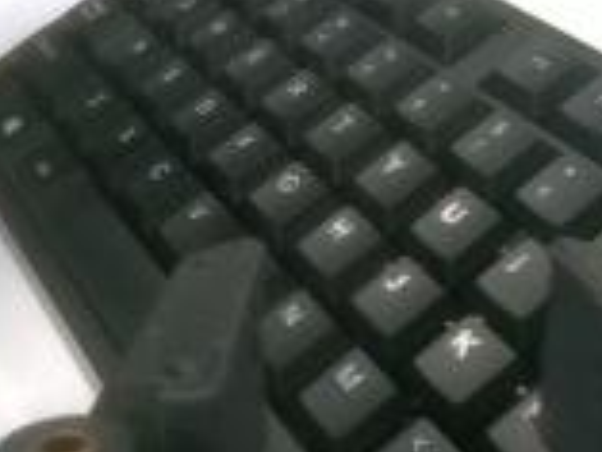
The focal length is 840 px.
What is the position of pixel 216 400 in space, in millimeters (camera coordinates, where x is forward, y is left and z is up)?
(71, 7, -15)

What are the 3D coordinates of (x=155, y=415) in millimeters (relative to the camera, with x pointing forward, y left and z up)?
(70, 12, -16)

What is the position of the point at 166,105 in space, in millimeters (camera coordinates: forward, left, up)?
(213, 34, 30)

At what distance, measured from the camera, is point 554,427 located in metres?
0.095

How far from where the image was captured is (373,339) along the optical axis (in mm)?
154

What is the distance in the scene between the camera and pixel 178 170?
19.6cm

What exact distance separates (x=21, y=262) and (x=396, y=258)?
108 mm

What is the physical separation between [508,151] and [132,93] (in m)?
0.105

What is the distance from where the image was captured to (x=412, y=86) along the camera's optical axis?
7.63 inches

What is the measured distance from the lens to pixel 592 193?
0.157m

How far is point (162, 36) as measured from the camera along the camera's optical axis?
0.782 feet

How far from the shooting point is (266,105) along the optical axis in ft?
0.656

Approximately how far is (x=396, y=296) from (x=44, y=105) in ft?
0.413

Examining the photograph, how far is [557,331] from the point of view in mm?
95

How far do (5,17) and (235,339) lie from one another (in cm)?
25.4

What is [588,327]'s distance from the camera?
0.087m

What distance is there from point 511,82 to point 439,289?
0.054m
